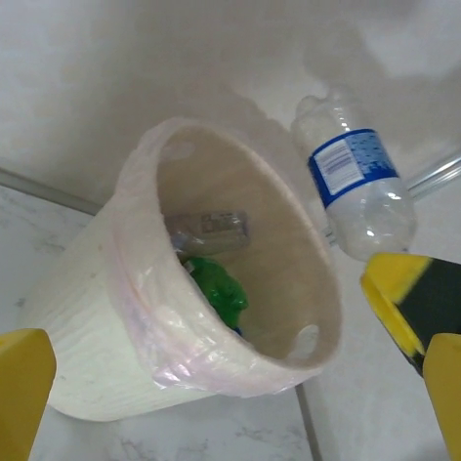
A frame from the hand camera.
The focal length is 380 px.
Prompt: Given the gripper's current pointing direction, how far ahead of the fingertips is the blue-printed label @ x=355, y=160? Tell me briefly.
Response: Approx. 184 millimetres.

Prompt: How far should the end effector advance along its axis to be level with the bin @ x=142, y=344? Tell me briefly.
Response: Approx. 142 millimetres.

Prompt: How far do the fingertips need to slide left or right to match up with the blue-printed label @ x=355, y=160? Tell me briefly.
Response: Maybe 78 millimetres right.

Prompt: Could you tell me how far to the left or right the bin @ x=142, y=344 is from the fingers? Tell me briefly.
Response: Close to 74 millimetres left.

